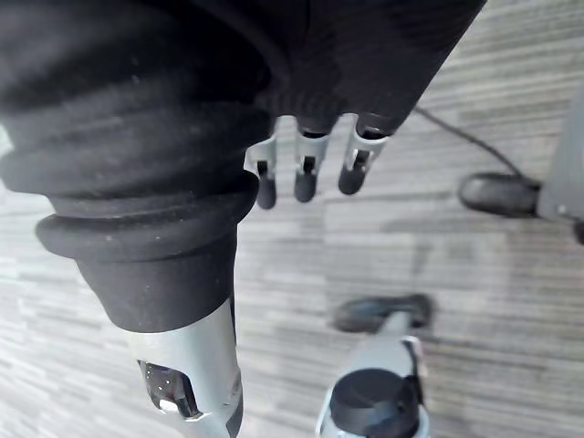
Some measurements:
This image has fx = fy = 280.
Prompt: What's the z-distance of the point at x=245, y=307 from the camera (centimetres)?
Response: It's 71.5 centimetres away.

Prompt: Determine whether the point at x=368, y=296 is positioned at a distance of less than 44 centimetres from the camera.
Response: no

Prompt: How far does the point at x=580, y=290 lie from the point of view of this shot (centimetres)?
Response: About 45.5 centimetres.

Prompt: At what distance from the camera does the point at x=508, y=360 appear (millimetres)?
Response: Somewhere near 499 millimetres.

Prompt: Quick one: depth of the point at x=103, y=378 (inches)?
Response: It's 39.3 inches away.

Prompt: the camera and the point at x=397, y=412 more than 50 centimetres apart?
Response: no

